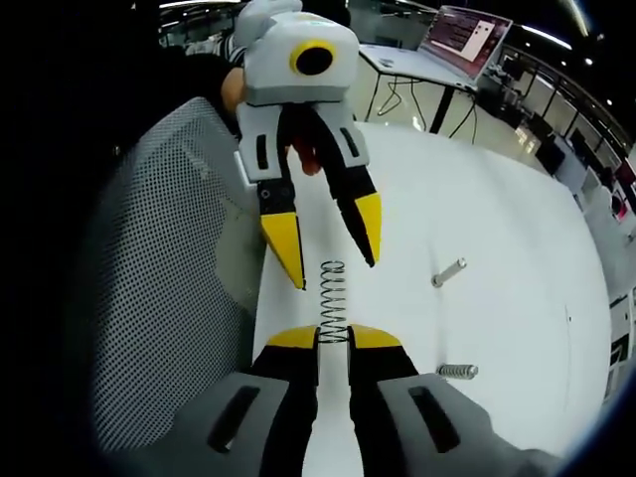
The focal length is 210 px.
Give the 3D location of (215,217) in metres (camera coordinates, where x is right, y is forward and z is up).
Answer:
(-0.121, 0.207, 0.019)

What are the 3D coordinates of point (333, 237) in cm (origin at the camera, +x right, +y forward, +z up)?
(0.9, 25.8, -0.3)

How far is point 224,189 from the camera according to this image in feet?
0.715

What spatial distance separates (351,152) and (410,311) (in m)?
0.176

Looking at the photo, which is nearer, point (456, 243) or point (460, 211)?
point (456, 243)

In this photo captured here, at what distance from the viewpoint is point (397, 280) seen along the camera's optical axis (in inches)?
9.02

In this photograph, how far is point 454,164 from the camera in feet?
1.191

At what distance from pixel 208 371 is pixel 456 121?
3035 millimetres

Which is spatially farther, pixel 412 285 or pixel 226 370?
pixel 412 285

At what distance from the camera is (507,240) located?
0.267 meters

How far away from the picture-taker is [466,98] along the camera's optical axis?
2.924m

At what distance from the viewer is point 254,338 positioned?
189 millimetres

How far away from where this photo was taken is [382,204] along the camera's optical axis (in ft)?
0.951

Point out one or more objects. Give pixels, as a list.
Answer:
- thin silver coiled-wire spring (332, 294)

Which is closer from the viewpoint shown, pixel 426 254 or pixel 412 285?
pixel 412 285

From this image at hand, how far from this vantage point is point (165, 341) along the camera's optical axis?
11.8 cm

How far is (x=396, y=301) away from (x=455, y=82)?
1.562 feet

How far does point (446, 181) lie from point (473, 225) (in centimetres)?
9.8
